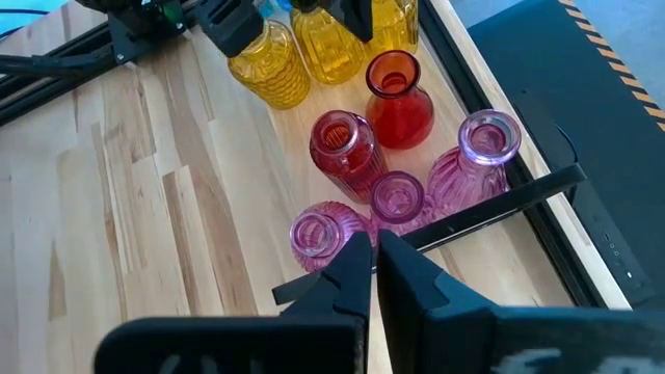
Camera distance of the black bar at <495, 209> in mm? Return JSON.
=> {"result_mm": 195}
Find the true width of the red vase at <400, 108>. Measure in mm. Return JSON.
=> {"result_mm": 57}
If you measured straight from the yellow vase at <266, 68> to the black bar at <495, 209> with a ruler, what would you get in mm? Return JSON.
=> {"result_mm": 243}
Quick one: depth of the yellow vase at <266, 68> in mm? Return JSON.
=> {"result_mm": 325}
